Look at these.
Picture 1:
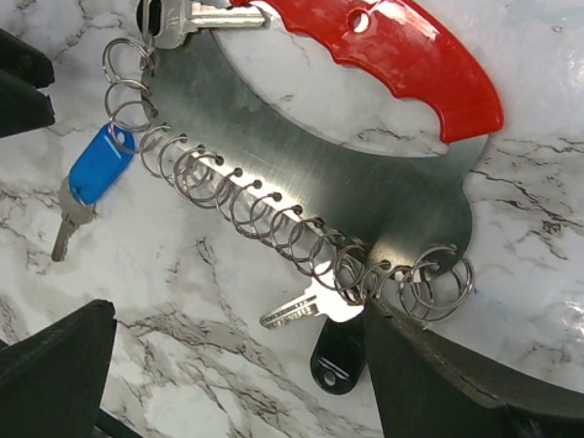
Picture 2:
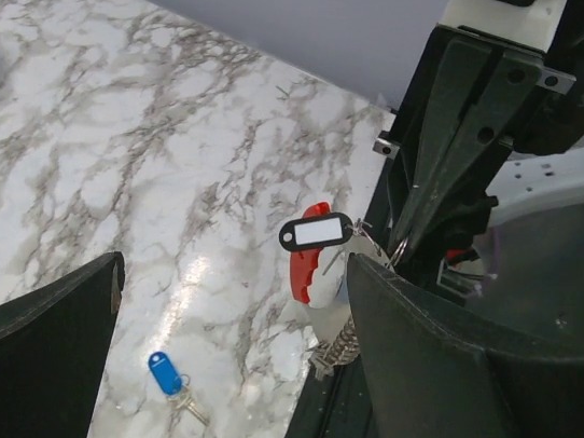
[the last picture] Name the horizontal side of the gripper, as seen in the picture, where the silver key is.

Left.

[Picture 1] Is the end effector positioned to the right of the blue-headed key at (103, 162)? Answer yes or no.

Yes.

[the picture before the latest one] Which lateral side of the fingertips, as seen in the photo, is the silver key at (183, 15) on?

Left.

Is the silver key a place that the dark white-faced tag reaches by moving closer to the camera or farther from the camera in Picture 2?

Farther.

